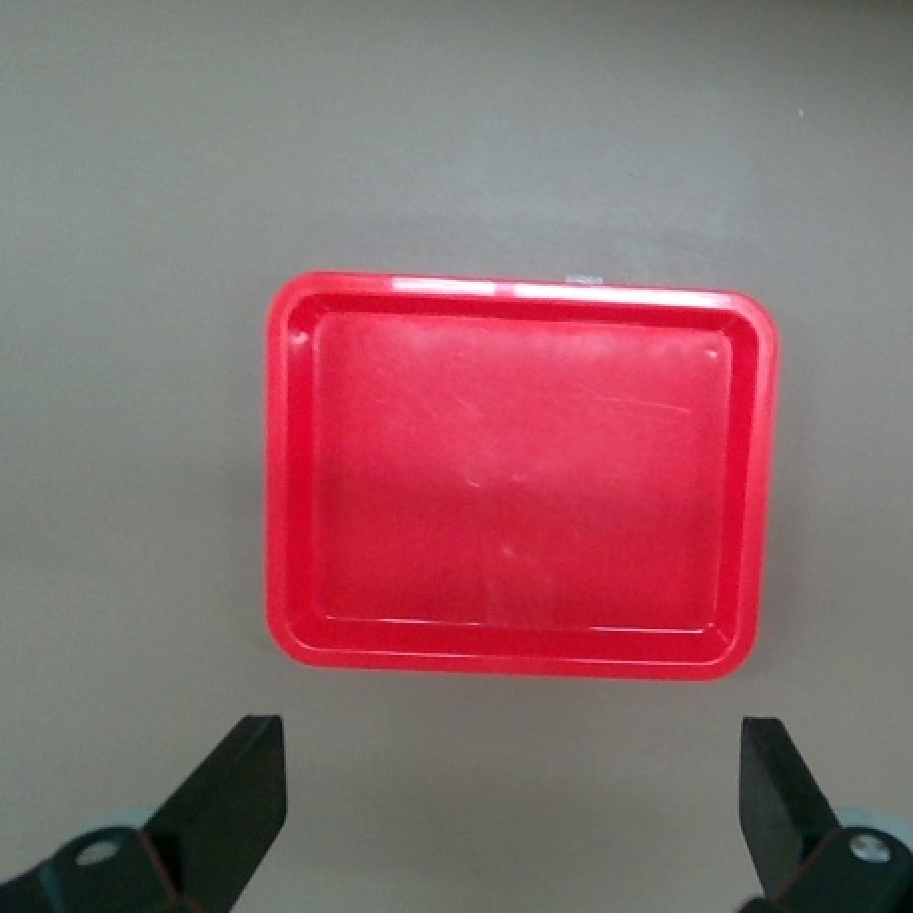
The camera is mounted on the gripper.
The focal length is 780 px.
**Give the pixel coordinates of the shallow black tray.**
No shallow black tray in view, so I can't say.

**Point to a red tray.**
(298, 474)

